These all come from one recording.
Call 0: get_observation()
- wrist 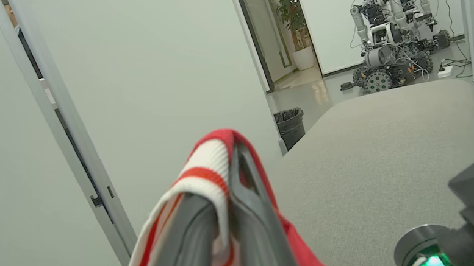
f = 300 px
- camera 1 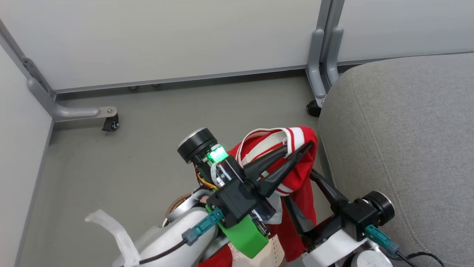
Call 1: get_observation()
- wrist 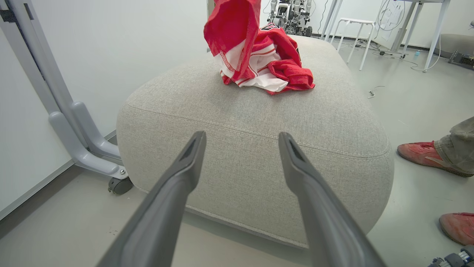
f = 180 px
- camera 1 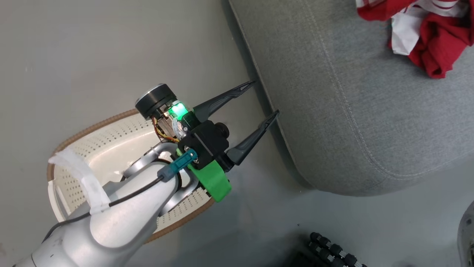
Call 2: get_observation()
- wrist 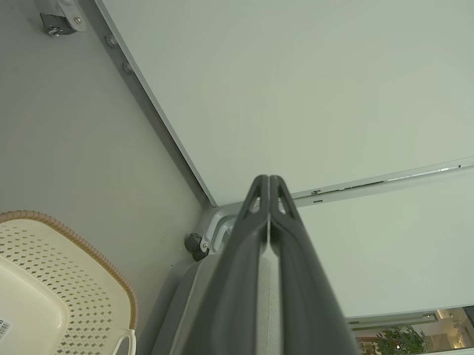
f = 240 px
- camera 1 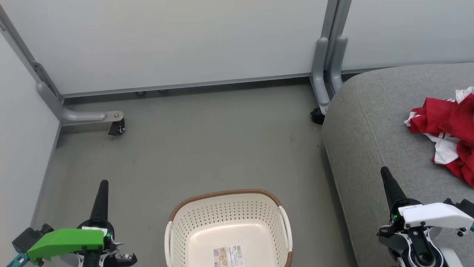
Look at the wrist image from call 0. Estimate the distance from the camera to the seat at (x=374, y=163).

67.8 cm.

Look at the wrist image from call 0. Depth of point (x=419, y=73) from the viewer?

263.7 cm.

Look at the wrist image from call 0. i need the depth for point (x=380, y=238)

46.8 cm.

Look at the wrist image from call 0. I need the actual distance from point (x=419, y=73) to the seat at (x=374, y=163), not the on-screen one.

239.7 cm.

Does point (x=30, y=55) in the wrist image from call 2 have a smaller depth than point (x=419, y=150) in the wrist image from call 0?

Yes.

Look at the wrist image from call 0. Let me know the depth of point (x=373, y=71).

260.2 cm.

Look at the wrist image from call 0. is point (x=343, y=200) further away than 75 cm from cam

No.

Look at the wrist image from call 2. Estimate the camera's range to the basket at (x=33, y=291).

44.7 cm.

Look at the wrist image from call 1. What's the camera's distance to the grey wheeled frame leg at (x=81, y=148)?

55.7 cm.

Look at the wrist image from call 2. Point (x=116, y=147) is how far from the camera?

69.6 cm.

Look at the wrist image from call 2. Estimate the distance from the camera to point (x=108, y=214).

63.4 cm.

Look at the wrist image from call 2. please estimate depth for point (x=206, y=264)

74.5 cm.

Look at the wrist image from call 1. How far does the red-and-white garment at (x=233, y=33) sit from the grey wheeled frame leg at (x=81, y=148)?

58.8 cm.

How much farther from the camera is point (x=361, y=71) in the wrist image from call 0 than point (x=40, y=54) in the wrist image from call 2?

219.4 cm.

